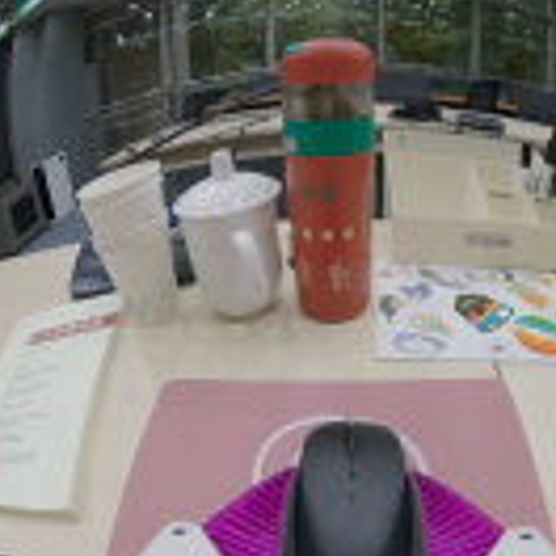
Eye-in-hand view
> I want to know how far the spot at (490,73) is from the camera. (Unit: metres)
about 3.91 m
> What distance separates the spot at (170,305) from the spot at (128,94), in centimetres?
about 532 cm
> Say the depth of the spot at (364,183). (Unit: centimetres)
about 25 cm
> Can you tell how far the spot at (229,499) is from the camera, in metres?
about 0.18 m
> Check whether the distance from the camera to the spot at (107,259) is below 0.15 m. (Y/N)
N
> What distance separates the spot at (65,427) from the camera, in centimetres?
about 23 cm
